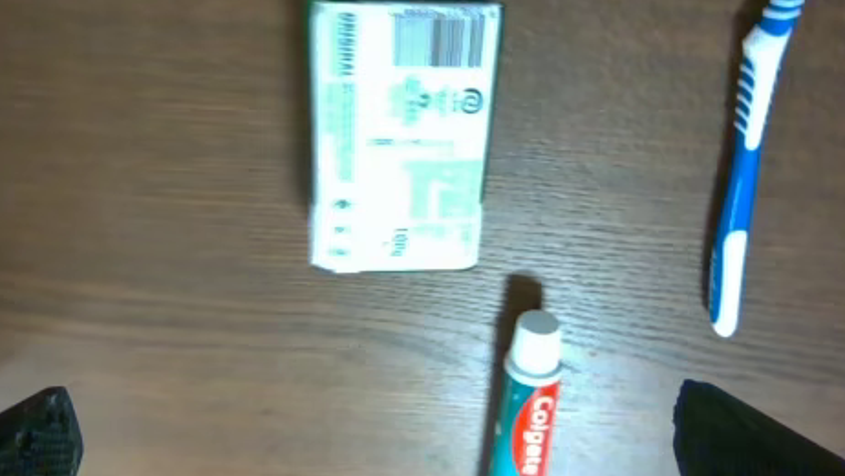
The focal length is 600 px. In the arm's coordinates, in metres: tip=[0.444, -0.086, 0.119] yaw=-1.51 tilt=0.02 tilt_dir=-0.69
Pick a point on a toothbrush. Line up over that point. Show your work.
Toothbrush: at (765, 43)
Spot straight below the gripper: (358, 184)
Error right in the image: about 0.128 m
Error up in the image: about 0.042 m
Image right, in the arm's axes = (cos(yaw), sin(yaw)) = (cos(-1.51), sin(-1.51)) = (0.061, -0.998)
Image up, in the arm's axes = (-sin(yaw), cos(yaw)) = (0.998, 0.061)
Move = error right * image right + error up * image up = 0.128 * (0.061, -0.998) + 0.042 * (0.998, 0.061) = (0.050, -0.125) m
New position = tip + move = (0.444, -0.086) + (0.050, -0.125) = (0.494, -0.211) m
Length of the move = sqrt(0.050^2 + (-0.125)^2) = 0.135 m
Lined up before the move (within 0.02 m)? 0.135 >= 0.02, so no
